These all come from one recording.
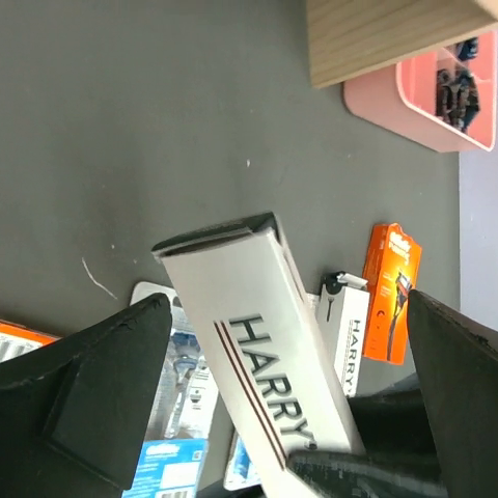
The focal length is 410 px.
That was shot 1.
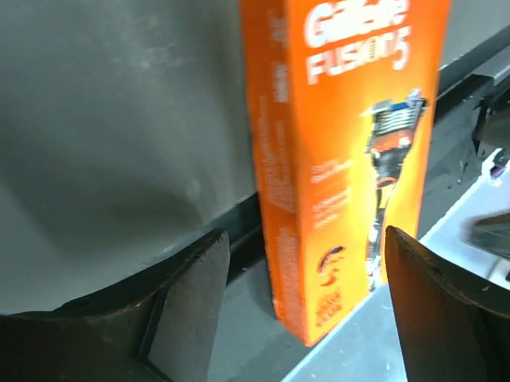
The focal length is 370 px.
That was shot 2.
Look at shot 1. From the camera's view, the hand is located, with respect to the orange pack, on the left.
